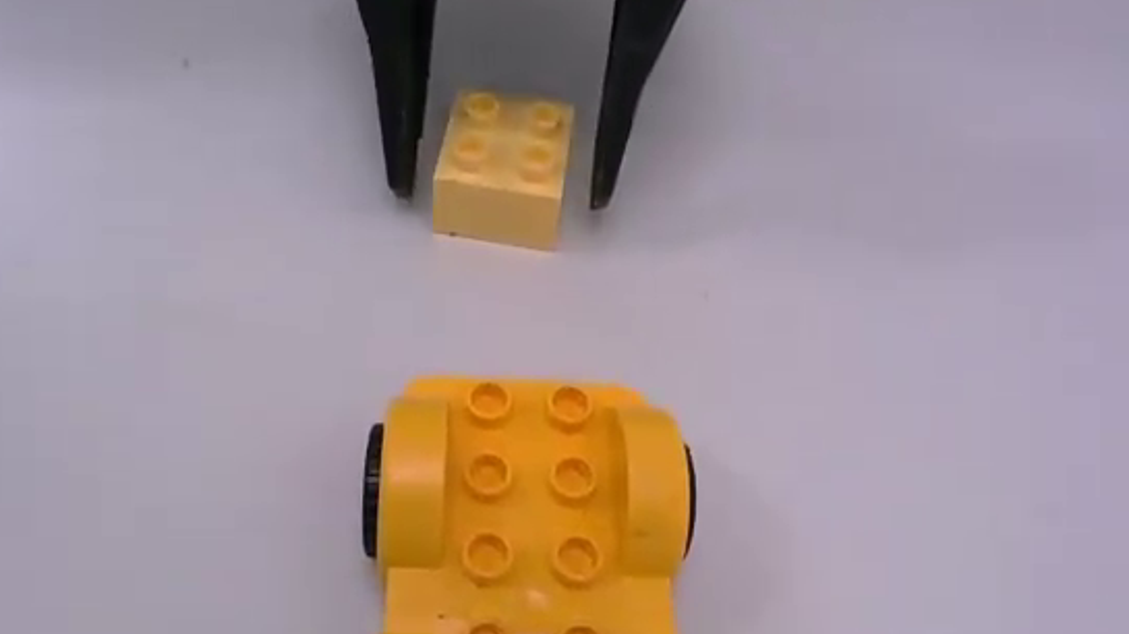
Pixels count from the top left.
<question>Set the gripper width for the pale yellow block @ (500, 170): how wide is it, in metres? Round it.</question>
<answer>0.03</answer>
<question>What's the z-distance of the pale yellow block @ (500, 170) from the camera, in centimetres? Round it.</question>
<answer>20</answer>
